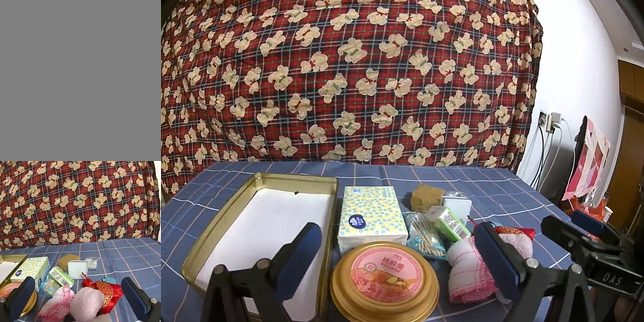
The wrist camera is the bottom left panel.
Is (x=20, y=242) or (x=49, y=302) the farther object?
(x=20, y=242)

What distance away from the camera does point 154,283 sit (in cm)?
23.7

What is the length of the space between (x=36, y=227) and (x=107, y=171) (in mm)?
507

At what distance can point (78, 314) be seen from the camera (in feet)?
0.487

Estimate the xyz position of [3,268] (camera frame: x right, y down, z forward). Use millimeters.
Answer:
(-365, 120, 384)

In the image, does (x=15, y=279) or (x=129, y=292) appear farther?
(x=15, y=279)

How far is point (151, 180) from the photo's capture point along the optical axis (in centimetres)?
42.5

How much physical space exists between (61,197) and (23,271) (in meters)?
0.399

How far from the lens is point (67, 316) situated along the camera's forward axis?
0.188 m

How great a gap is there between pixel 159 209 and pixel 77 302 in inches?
26.04

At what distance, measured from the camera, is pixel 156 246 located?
44.7cm

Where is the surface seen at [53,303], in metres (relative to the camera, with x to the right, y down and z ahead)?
(-0.055, 0.127, 0.183)

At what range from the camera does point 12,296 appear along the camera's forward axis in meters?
0.061

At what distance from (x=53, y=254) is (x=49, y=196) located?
30.2 centimetres

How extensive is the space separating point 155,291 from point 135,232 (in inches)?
17.21

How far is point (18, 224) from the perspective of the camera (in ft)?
1.777

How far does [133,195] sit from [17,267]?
66.5cm

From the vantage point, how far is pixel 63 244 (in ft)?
2.035

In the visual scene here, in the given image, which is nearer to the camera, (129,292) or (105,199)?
(129,292)

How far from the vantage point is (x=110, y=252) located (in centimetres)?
45.5

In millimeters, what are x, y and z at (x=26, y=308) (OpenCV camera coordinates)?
(-115, 142, 169)

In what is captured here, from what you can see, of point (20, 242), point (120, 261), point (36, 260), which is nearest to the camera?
point (36, 260)

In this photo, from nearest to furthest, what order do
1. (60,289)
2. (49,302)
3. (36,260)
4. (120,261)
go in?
1. (49,302)
2. (60,289)
3. (36,260)
4. (120,261)
